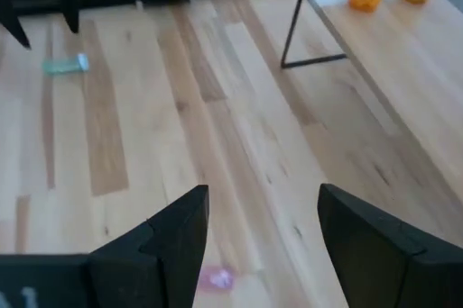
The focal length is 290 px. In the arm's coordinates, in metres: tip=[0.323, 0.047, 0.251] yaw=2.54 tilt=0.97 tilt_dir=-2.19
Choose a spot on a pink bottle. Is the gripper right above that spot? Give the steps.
Pink bottle: at (218, 278)
Going straight down, the gripper lands at: (239, 299)
Error right in the image ~ -0.024 m
Error up in the image ~ 0.020 m
Image right, in the arm's axes = (cos(yaw), sin(yaw)) = (cos(2.54), sin(2.54)) = (-0.824, 0.566)
Image up, in the arm's axes = (-sin(yaw), cos(yaw)) = (-0.566, -0.824)
Move = error right * image right + error up * image up = -0.024 * (-0.824, 0.566) + 0.020 * (-0.566, -0.824) = (0.008, -0.030) m
Target = tip + move = (0.323, 0.047) + (0.008, -0.030) = (0.331, 0.017) m
Length of the move = sqrt(0.008**2 + (-0.030)**2) = 0.031 m
Lined up (within 0.02 m)? 0.031 >= 0.02, so no
